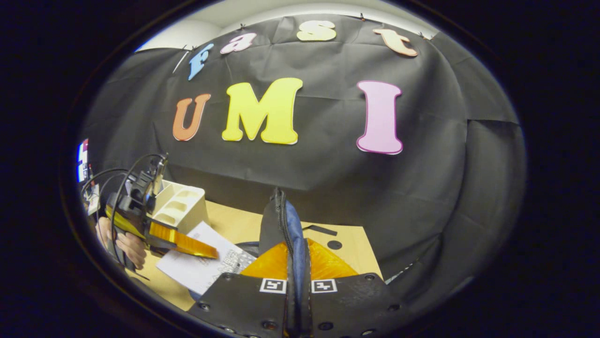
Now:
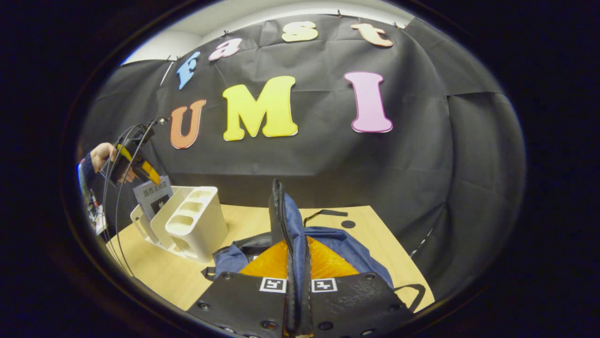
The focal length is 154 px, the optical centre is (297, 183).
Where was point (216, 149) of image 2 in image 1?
[213, 147]
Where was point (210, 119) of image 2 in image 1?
[212, 115]
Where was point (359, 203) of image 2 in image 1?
[352, 224]
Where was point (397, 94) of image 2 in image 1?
[414, 111]
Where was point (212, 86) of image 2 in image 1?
[219, 81]
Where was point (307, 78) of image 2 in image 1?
[317, 82]
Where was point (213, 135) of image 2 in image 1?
[213, 132]
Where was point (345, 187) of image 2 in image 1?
[338, 205]
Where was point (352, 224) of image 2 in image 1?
[339, 245]
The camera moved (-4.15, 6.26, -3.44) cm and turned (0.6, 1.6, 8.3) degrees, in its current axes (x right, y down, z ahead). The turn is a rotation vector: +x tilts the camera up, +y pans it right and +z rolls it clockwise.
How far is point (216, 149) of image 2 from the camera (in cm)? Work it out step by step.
In image 1: (213, 147)
Lens distortion: too large to triangulate
Depth by eye ≈ 65.0 cm
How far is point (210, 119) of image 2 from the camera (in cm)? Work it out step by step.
In image 1: (212, 115)
Lens distortion: too large to triangulate
Depth by eye ≈ 61.5 cm
